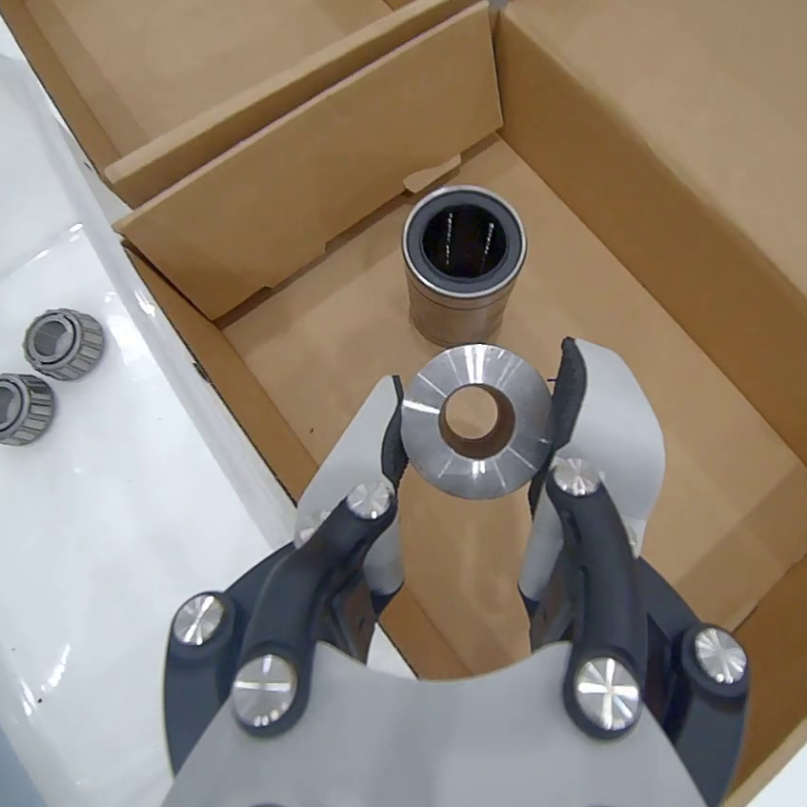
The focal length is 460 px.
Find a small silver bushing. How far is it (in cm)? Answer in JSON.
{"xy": [16, 406], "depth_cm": 22.5}
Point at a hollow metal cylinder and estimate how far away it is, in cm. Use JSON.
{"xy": [465, 241], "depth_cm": 20.6}
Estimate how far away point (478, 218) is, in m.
0.194
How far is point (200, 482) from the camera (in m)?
0.235
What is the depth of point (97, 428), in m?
0.240
